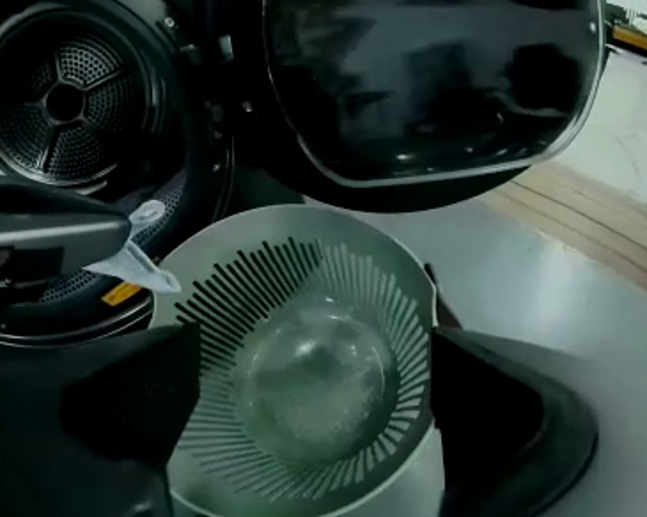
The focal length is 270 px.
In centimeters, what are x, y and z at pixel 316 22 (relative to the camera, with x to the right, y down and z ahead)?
(-0.4, -18.1, 15.6)

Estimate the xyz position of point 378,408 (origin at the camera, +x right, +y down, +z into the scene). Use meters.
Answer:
(0.094, 0.262, 0.448)

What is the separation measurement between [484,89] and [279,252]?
347 mm

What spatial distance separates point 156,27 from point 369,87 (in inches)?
8.86

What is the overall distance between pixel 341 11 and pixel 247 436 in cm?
57.3

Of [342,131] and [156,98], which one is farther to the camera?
[156,98]

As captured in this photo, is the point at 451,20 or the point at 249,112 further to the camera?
the point at 249,112

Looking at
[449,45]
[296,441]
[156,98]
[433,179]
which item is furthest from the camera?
[156,98]

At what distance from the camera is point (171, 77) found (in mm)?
220

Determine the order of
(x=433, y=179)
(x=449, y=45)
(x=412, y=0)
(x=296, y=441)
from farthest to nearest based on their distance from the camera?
1. (x=296, y=441)
2. (x=433, y=179)
3. (x=449, y=45)
4. (x=412, y=0)

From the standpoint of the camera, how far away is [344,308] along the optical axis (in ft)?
1.705

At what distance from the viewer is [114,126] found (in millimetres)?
514

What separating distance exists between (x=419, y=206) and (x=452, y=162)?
0.411ft

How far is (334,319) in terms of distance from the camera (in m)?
0.536

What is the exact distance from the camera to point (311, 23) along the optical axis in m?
0.157

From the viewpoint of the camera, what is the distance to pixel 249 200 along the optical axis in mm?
381

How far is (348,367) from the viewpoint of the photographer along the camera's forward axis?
1.646 ft

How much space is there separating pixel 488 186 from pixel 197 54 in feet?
1.358

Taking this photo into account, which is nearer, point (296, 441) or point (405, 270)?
point (405, 270)

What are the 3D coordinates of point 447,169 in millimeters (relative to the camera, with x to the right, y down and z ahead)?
(130, -89, 253)

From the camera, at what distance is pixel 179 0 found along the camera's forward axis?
0.165 meters

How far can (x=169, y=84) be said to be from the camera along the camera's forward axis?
0.741 ft

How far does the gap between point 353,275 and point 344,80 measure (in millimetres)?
276
